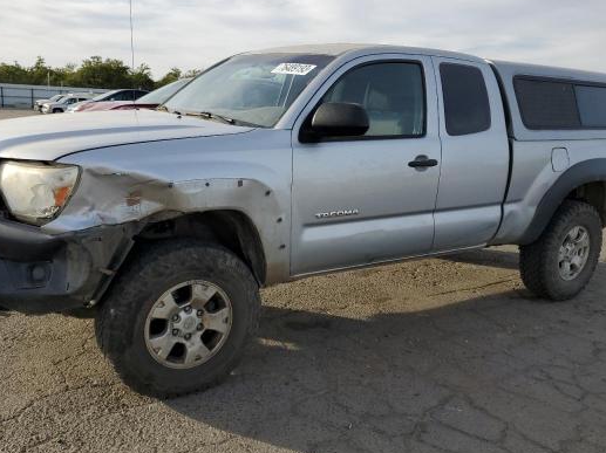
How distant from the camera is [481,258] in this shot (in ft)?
20.4

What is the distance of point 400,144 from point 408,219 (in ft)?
1.59

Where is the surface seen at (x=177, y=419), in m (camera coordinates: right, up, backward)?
(-0.60, -0.93, -2.84)

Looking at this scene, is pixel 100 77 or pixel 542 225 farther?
pixel 100 77

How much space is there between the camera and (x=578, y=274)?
504 cm

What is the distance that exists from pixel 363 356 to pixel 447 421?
2.60 feet

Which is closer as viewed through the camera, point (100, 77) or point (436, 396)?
point (436, 396)

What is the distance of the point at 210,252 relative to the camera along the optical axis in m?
2.96

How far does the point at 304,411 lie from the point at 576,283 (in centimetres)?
308

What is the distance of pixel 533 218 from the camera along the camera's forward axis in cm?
455

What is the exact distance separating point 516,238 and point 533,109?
0.99m

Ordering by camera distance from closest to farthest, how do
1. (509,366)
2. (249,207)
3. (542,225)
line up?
1. (249,207)
2. (509,366)
3. (542,225)

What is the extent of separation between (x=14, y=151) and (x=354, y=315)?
102 inches

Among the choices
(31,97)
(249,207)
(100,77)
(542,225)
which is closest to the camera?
(249,207)

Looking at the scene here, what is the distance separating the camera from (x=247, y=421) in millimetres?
2855

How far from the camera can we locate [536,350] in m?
3.95

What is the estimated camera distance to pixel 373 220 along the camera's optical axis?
11.9 ft

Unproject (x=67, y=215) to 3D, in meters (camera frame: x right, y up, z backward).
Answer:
(-1.03, 0.05, -2.56)

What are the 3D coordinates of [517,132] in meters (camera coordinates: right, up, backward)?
(1.56, 0.68, -4.34)

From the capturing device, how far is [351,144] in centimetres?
344

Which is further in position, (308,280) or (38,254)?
(308,280)

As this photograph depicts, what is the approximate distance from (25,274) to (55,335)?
3.87ft

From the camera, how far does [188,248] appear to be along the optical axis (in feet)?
9.54
